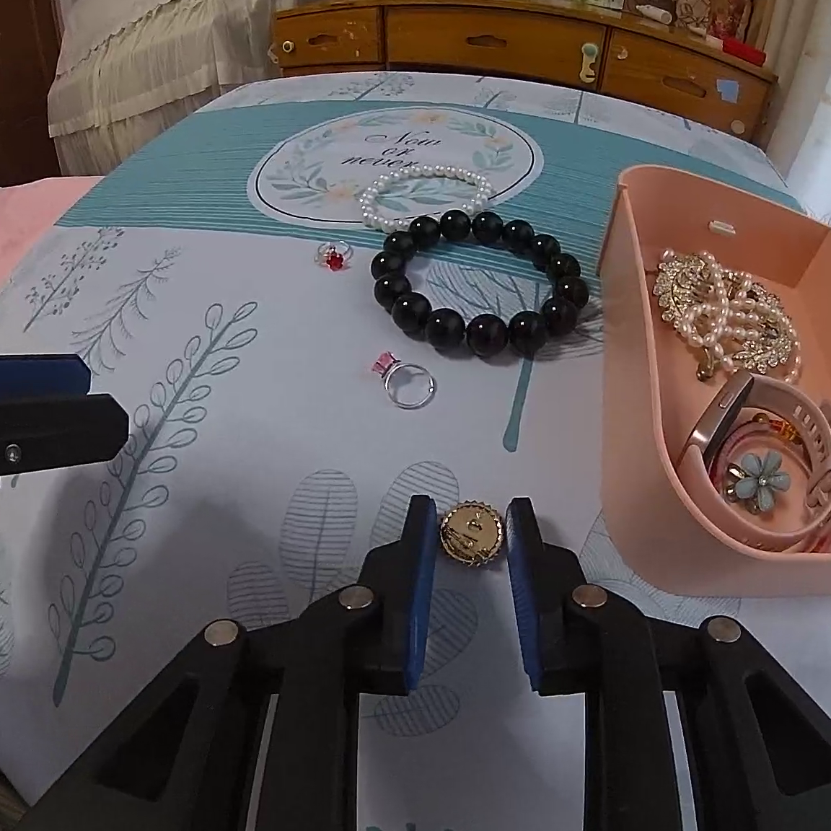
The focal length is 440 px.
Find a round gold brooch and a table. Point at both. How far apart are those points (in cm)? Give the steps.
Round gold brooch: pixel (472, 534), depth ~ 12.3 cm
Table: pixel (161, 487), depth ~ 13.2 cm
Difference across the image ~ 11.3 cm
Depth difference = 13.2 - 12.3 = 0.9 cm
Straight-line distance = sqrt(difference across the image**2 + depth difference**2) = sqrt(11.3**2 + 0.9**2) = 11.3 cm
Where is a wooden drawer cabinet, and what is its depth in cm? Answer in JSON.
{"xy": [521, 47], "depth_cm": 69.3}
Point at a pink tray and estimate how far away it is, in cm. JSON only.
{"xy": [637, 372], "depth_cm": 11.8}
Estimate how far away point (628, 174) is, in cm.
16.4
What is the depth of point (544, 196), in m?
0.236
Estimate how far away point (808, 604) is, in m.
0.111
